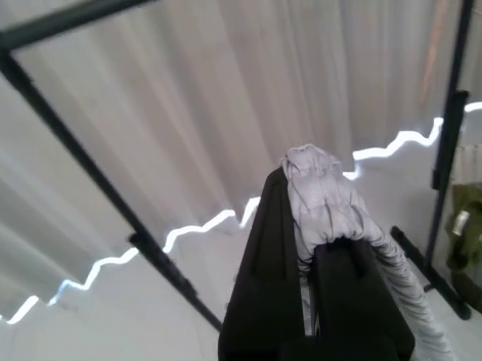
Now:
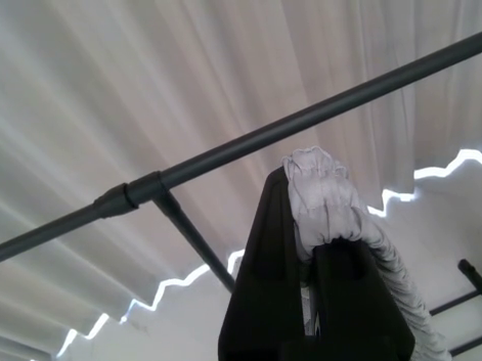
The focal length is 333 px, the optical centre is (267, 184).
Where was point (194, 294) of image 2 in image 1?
[131, 270]
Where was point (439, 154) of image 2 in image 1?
[378, 135]
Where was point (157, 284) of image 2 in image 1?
[91, 263]
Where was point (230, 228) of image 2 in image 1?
[168, 204]
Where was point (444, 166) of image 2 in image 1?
[384, 146]
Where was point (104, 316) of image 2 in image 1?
[33, 299]
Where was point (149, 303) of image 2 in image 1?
[82, 282]
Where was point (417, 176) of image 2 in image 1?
[358, 156]
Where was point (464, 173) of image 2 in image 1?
[405, 153]
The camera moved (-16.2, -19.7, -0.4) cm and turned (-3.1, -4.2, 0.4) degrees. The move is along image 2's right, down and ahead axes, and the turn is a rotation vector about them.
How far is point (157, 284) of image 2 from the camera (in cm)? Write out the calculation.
In image 1: (91, 263)
Lens distortion: small
With the camera's turn undone = (91, 263) rotated by (3.1, 4.2, -0.4) degrees = (123, 243)
Parallax in y = 243 - 284 = -41 px
Pixels from centre = 243 - 184 = 59 px
Depth = (focal length * move down - pixels from centre * move ahead) / parallax = (333 * (-19.7) - 59 * (-0.4)) / (-41) = (-6560.1 - (-23.6)) / (-41) = -6536.5 / (-41) = 159.4 cm
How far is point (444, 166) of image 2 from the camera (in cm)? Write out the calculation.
In image 1: (384, 146)
Lens distortion: small
With the camera's turn undone = (384, 146) rotated by (3.1, 4.2, -0.4) degrees = (413, 125)
Parallax in y = 125 - 166 = -41 px
Pixels from centre = 125 - 184 = -59 px
Depth = (focal length * move down - pixels from centre * move ahead) / parallax = (333 * (-19.7) - (-59) * (-0.4)) / (-41) = (-6560.1 - 23.6) / (-41) = -6583.7 / (-41) = 160.6 cm
